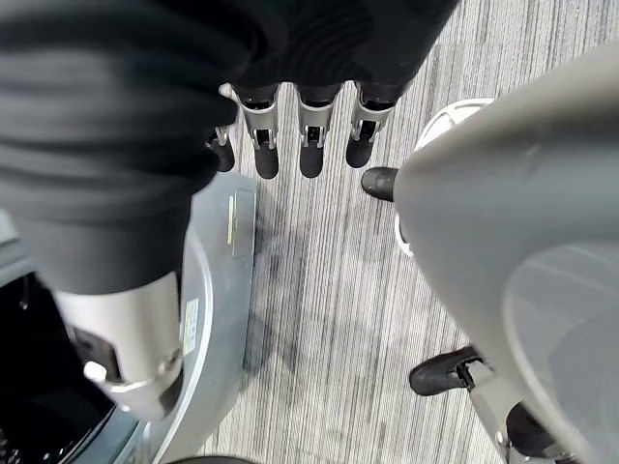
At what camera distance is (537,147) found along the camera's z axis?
0.100 m

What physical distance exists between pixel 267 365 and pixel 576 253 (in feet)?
2.231

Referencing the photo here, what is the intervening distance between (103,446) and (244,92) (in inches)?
18.92

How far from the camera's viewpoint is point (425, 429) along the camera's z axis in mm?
610

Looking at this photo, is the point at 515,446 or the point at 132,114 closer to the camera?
the point at 132,114

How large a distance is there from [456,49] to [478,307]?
0.579 meters

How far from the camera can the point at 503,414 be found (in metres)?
0.365

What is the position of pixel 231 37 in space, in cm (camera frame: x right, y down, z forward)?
(-1.2, -4.0, 5.8)

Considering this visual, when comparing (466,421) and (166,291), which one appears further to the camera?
(466,421)

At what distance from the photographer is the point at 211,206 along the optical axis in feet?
1.627

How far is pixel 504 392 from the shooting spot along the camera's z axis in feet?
1.345

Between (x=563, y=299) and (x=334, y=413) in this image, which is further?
(x=334, y=413)

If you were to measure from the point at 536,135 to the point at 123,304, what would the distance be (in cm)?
13.2

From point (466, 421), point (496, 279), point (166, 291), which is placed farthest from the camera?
point (466, 421)

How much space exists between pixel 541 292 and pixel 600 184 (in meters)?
0.039

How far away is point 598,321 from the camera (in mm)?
93

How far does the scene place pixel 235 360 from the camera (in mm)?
634

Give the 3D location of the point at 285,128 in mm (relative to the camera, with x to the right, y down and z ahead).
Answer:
(-18, -248, 626)

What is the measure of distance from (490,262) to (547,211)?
3.0cm

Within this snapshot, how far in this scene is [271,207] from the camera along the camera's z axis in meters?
0.652

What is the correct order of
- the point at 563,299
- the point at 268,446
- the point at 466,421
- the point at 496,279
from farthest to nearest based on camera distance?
the point at 268,446
the point at 466,421
the point at 496,279
the point at 563,299

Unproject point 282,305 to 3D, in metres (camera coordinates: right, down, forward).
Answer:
(-0.026, 0.130, 0.669)

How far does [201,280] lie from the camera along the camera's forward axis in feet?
1.584
